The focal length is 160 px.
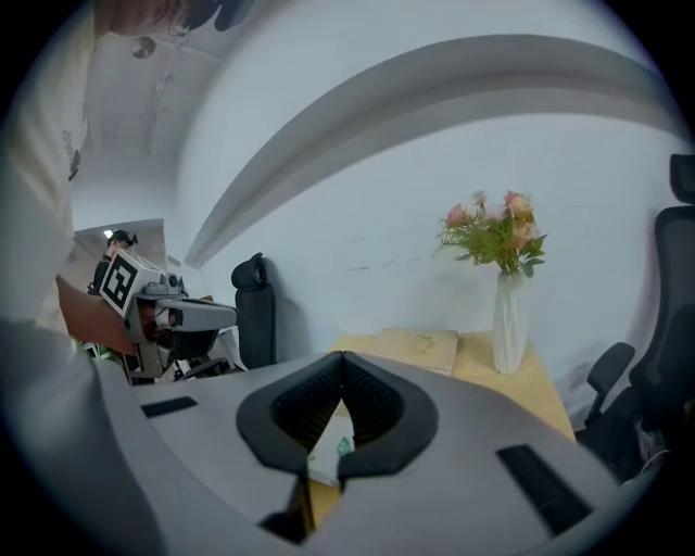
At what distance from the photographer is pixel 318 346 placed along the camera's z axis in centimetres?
75.5

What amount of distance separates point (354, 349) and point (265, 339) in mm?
403

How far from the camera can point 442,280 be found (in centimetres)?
42.8

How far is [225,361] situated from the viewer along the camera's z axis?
5.729ft

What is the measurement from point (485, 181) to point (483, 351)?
1.415ft

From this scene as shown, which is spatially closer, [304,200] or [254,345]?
[304,200]

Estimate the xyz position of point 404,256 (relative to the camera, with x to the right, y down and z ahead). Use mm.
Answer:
(172, -49, 471)

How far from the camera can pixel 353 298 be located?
1.951 feet

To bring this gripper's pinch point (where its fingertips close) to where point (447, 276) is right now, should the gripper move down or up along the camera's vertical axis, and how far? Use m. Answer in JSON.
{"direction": "up", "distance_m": 0.044}

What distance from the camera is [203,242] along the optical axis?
48.02 inches

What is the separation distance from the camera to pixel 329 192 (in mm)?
549

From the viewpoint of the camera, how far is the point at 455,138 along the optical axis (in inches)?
12.58

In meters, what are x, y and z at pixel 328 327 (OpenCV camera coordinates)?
(-0.079, 0.236, 0.691)

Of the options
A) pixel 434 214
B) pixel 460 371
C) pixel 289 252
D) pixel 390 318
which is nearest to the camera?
pixel 460 371

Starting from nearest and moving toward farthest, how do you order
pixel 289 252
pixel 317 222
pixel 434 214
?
pixel 434 214 → pixel 317 222 → pixel 289 252

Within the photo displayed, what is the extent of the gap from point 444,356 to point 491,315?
8.26 inches

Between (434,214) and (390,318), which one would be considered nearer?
(434,214)

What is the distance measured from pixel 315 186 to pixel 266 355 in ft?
2.41

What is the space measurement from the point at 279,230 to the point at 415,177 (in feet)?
1.96

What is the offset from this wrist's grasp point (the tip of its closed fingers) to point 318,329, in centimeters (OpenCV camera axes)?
(-12.2, 20.6, 61.9)

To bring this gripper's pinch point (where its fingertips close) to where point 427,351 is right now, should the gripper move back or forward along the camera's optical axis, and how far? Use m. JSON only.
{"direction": "forward", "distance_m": 0.240}

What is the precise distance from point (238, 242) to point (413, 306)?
106.8 cm

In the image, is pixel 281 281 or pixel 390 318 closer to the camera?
pixel 390 318

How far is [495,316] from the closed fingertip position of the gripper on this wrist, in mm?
341

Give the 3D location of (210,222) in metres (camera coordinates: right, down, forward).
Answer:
(-0.912, -0.343, 0.884)

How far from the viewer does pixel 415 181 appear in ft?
1.33

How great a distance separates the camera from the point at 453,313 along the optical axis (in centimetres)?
42.6
